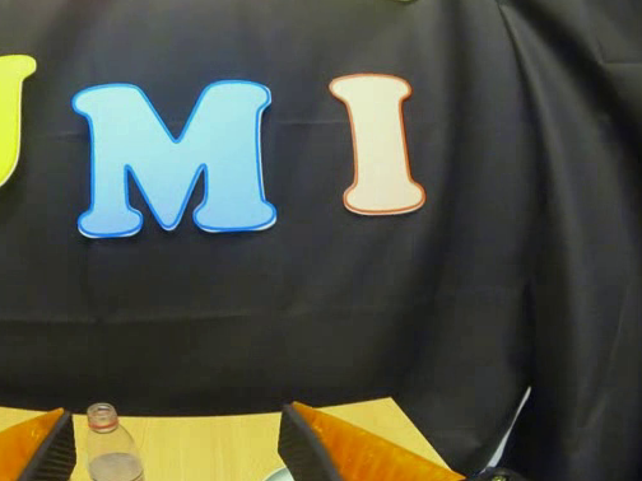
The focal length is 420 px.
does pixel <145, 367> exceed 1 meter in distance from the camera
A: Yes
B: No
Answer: B
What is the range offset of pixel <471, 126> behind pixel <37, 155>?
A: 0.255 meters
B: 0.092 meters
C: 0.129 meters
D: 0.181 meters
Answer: A
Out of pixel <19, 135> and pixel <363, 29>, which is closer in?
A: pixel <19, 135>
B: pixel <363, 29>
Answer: A
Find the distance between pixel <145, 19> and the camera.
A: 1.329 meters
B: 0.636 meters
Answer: B
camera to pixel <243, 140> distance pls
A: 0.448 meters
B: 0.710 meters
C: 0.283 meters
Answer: B
